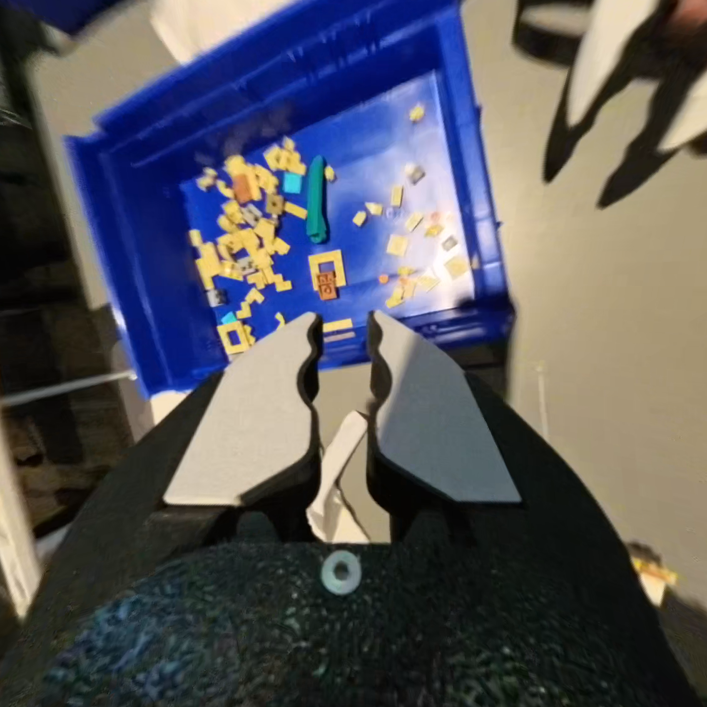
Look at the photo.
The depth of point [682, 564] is 290 mm.
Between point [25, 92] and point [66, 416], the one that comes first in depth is point [25, 92].
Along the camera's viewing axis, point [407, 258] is 293 mm out.
